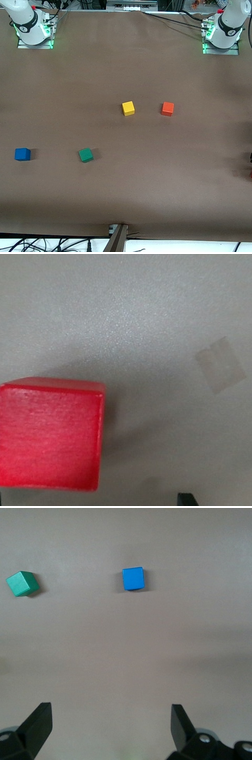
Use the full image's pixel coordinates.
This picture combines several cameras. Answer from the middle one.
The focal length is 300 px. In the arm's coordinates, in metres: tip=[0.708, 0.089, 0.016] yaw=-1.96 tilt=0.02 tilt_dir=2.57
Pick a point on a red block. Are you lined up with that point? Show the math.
Red block: pixel (50, 433)
Where the gripper would land: (92, 480)
Gap right in the image ≈ -0.016 m
Gap up in the image ≈ 0.043 m
Image right, in the arm's axes = (cos(yaw), sin(yaw)) = (cos(-1.96), sin(-1.96)) = (-0.379, -0.925)
Image up, in the arm's axes = (-sin(yaw), cos(yaw)) = (0.925, -0.379)
Move = gap right × image right + gap up × image up = -0.016 × (-0.379, -0.925) + 0.043 × (0.925, -0.379) = (0.046, -0.001) m
New position = tip + move = (0.708, 0.089) + (0.046, -0.001) = (0.754, 0.088) m
Length of the move = √(0.046² + (-0.001)²) = 0.046 m
Lined up (within 0.02 m)? 0.046 ≥ 0.02, so no
